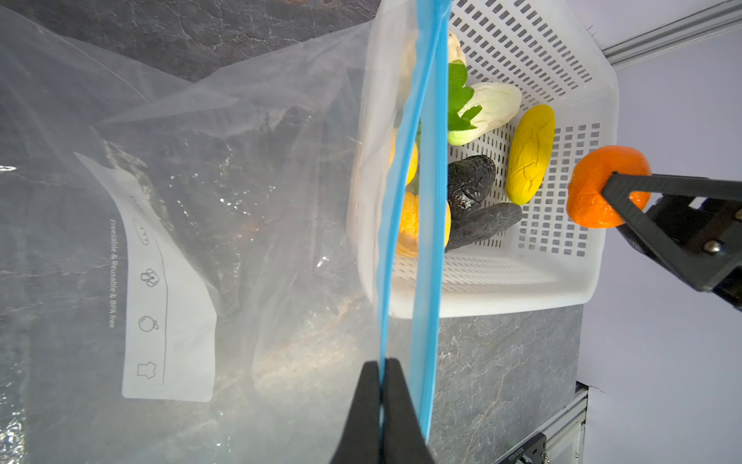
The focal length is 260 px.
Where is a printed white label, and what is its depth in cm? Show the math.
Position in the image: (171, 314)
Endpoints: (134, 177), (178, 399)
Apparent size = √((178 − 134)² + (399 − 177)²) = 226 px
Physical size ≈ 14.9 cm
Depth = focal length × physical size ÷ apparent size = 260 × 14.9 ÷ 226 = 17.1 cm
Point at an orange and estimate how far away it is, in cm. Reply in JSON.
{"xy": [591, 211], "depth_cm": 20.0}
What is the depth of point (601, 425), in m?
0.61
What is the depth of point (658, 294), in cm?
52.4
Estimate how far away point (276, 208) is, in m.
0.22
